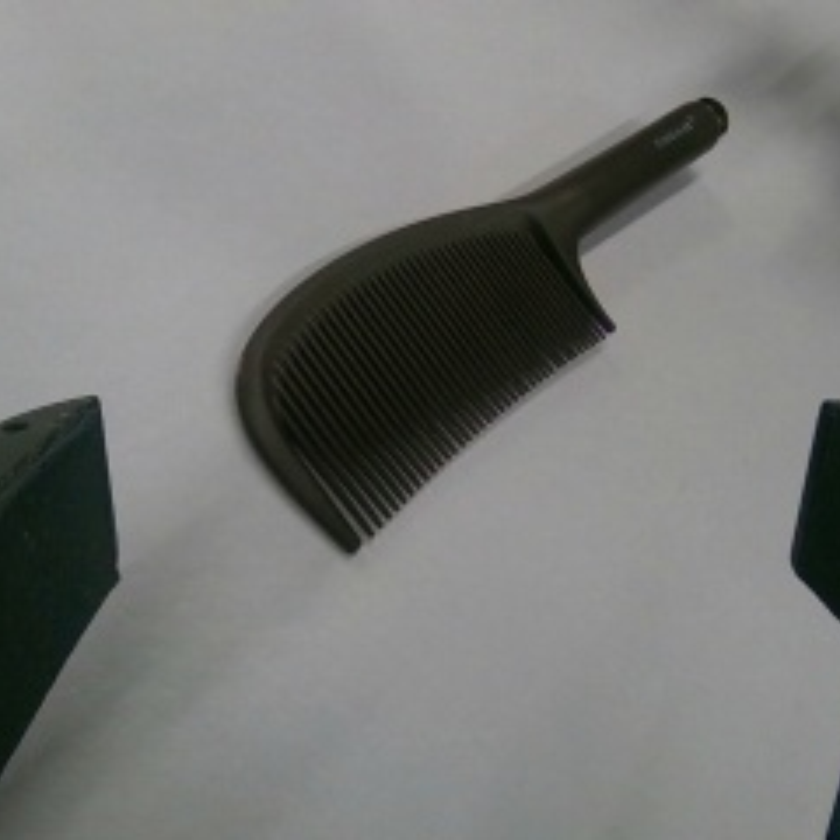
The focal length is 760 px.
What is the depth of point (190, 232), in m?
0.169
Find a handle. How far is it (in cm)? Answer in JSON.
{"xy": [589, 194], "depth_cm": 21.9}
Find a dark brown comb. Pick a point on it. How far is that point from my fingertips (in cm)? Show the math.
Where the fingertips would meet: at (442, 433), depth ~ 11.2 cm
Dark brown comb: at (397, 351), depth ~ 17.2 cm
Forward = object depth - fingertip depth = 17.2 - 11.2 = 6.0 cm
Right of the fingertips ~ -0.5 cm
Down from the fingertips ~ -1.8 cm
Straight-line distance = sqrt(forward**2 + right**2 + down**2) = sqrt(6.0**2 + (-0.5)**2 + (-1.8)**2) = 6.3 cm
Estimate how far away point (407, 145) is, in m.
0.217
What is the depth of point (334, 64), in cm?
22.0
